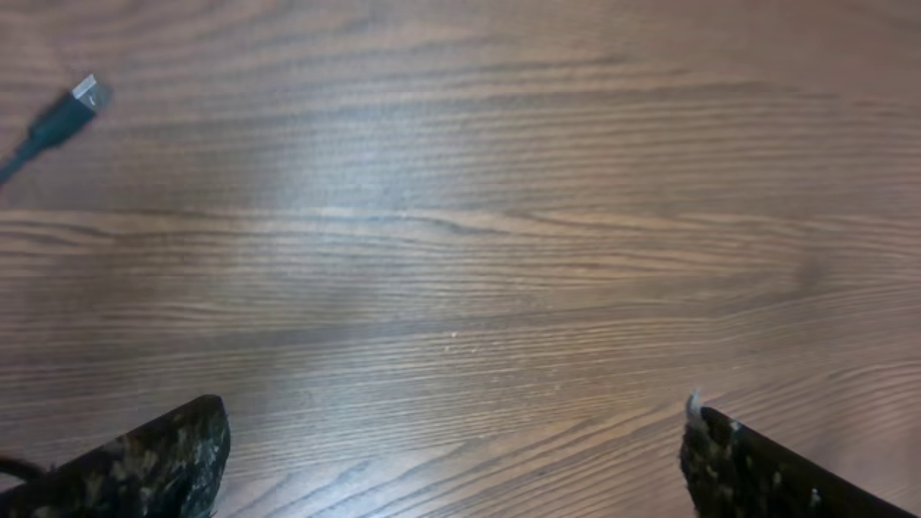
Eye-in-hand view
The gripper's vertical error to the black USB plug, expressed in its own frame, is 3.7 cm up.
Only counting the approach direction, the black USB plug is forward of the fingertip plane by 16.5 cm.
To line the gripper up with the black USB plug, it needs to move 19.1 cm left.
